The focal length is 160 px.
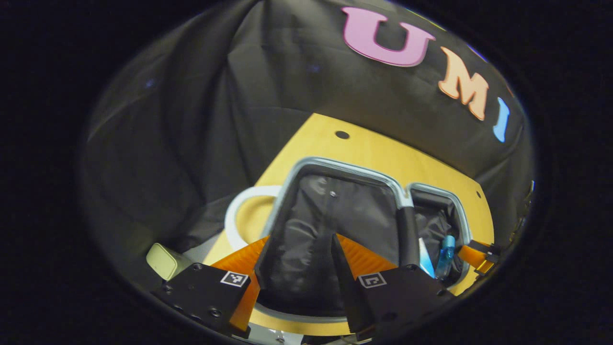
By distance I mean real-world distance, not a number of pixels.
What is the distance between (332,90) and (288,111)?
0.208 meters

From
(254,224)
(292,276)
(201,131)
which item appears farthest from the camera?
(201,131)

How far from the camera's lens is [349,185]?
287 millimetres

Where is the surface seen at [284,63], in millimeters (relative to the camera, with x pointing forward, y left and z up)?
(413, 78, 461)

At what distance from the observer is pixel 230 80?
1.443 ft

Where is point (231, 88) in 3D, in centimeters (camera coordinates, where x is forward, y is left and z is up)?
(47.0, 30.0, 39.6)

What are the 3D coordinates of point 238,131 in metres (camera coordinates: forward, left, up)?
(0.637, 0.313, 0.235)

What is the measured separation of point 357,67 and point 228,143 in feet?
2.139

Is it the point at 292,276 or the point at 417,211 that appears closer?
the point at 292,276

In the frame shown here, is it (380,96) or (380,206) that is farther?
(380,96)

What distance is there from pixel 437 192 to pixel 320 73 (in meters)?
0.569

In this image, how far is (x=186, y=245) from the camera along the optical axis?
66.1cm

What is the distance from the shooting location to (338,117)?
1.904 ft

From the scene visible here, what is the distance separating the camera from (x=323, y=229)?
21.9 cm

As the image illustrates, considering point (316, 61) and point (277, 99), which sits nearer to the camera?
point (316, 61)

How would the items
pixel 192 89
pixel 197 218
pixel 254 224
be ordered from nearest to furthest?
pixel 254 224 → pixel 192 89 → pixel 197 218

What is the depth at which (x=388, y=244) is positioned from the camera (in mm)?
201

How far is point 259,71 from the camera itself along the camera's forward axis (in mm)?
433

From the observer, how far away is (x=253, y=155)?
0.761 metres

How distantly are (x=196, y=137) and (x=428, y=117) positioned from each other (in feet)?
3.049

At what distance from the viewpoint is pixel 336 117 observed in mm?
584

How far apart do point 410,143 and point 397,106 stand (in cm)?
20.3

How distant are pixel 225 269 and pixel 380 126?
25.91 inches
